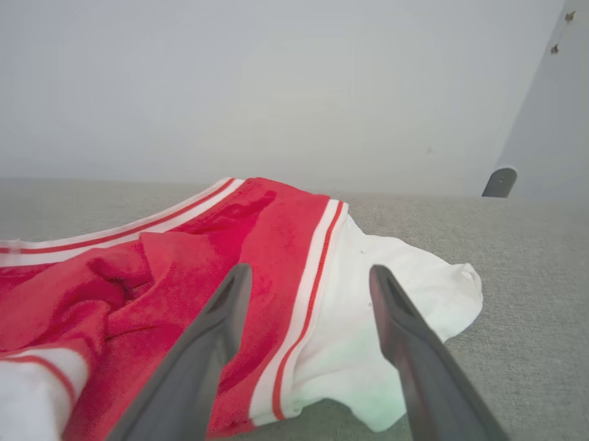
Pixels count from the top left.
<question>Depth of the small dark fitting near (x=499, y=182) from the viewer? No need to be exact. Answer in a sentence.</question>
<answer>Looking through the camera, the small dark fitting near (x=499, y=182) is about 47cm away.</answer>
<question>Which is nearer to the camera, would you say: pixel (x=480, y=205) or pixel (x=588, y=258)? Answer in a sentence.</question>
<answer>Checking pixel (x=480, y=205) against pixel (x=588, y=258), the one with less depth is pixel (x=588, y=258).</answer>
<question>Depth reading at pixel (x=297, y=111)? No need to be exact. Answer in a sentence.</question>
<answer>Pixel (x=297, y=111) sits 43cm from the camera.</answer>
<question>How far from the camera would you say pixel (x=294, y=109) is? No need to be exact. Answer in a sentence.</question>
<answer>The camera sees pixel (x=294, y=109) at a depth of 42cm.</answer>
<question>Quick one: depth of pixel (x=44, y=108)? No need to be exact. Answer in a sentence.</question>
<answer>The distance between the lens and pixel (x=44, y=108) is 46cm.</answer>
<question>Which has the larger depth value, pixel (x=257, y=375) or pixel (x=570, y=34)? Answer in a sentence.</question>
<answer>Seen from the camera, of pixel (x=257, y=375) and pixel (x=570, y=34) the further one is pixel (x=570, y=34).</answer>
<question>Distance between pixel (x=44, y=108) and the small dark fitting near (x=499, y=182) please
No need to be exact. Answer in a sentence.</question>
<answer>Pixel (x=44, y=108) and the small dark fitting near (x=499, y=182) sit about 71cm from each other.</answer>
